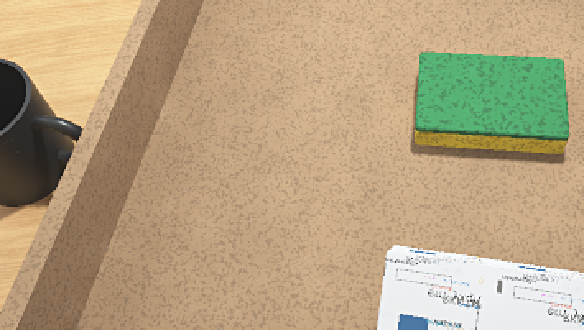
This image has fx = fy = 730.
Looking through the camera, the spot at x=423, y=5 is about 617 millimetres away.
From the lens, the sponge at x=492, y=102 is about 531 millimetres away.
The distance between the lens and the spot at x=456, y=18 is 606 millimetres.
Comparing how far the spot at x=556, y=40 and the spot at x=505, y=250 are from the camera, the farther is the spot at x=556, y=40.
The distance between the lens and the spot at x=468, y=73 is 546 millimetres.
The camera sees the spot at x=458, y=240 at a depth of 510 millimetres.
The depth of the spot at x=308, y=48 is 609 millimetres.
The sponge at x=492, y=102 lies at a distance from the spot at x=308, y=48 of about 165 millimetres.
